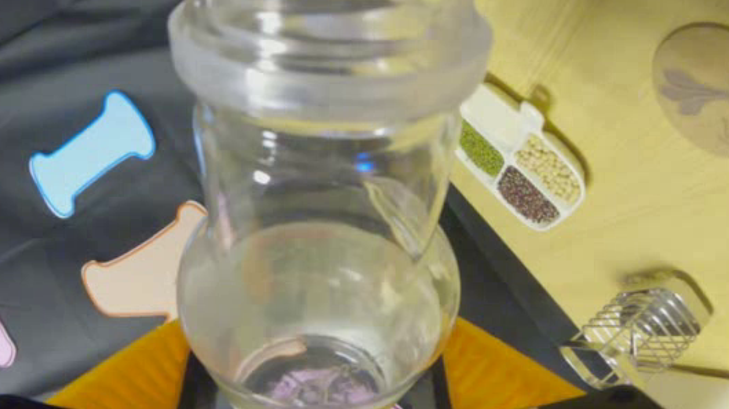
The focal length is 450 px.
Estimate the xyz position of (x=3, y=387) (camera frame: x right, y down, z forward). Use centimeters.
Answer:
(-74.9, 51.4, 66.8)

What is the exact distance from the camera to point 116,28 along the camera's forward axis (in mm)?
793

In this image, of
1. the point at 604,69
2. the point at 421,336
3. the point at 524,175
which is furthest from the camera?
the point at 524,175

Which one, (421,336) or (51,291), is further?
(51,291)

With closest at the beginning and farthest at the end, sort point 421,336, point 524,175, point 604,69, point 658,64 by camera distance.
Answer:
point 421,336
point 658,64
point 604,69
point 524,175

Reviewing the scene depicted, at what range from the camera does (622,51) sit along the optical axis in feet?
0.81

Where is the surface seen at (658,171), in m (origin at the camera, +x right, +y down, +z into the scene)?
(0.231, -0.019, 0.300)

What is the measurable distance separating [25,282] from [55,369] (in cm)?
21.2

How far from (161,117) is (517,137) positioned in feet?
2.10

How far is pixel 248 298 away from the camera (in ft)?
0.31

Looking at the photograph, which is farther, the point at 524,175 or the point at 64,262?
the point at 64,262

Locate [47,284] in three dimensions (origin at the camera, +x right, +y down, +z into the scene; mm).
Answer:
(-601, 208, 712)

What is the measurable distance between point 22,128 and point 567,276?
1071 millimetres

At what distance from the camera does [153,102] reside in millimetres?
766

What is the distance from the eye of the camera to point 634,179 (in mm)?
335

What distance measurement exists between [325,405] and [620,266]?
45.2cm

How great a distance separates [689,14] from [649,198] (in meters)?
0.20

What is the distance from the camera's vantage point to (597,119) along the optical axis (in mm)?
326

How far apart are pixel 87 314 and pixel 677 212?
0.88 m

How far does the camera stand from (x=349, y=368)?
9.8cm

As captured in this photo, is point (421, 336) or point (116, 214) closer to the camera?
point (421, 336)

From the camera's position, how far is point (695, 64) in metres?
0.20

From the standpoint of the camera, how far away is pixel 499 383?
4.06 inches
